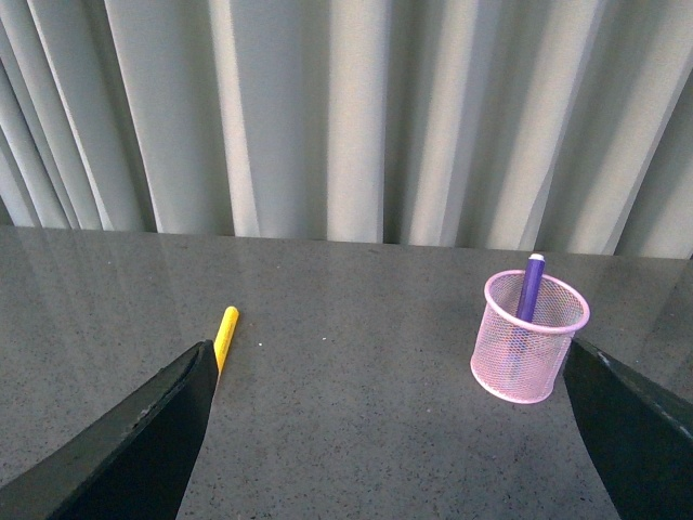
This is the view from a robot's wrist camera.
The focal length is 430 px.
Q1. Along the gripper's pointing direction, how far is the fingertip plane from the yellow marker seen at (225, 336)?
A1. Approximately 0.282 m.

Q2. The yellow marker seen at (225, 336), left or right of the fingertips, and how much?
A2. Left by 0.136 m.

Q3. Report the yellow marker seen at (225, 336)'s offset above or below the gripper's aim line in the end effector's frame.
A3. Down by 0.223 m.

